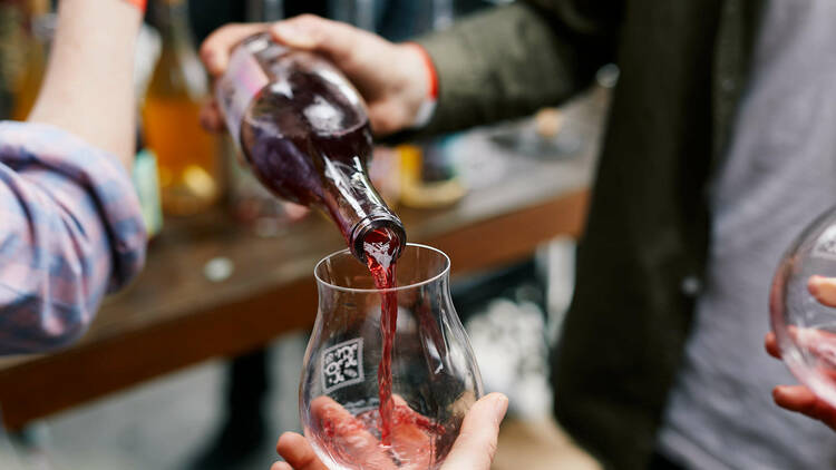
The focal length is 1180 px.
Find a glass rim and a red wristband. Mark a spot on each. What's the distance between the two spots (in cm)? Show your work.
Glass rim: at (382, 290), depth ≈ 52.2 cm
Red wristband: at (431, 91), depth ≈ 80.3 cm
Offset across the image ≈ 12.5 cm
Depth offset = 80.3 - 52.2 = 28.1 cm
Straight-line distance = √(offset across the image² + depth offset²) = √(12.5² + 28.1²) = 30.8 cm
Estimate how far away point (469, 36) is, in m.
0.84
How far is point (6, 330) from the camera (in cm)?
57.9
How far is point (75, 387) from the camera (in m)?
0.90
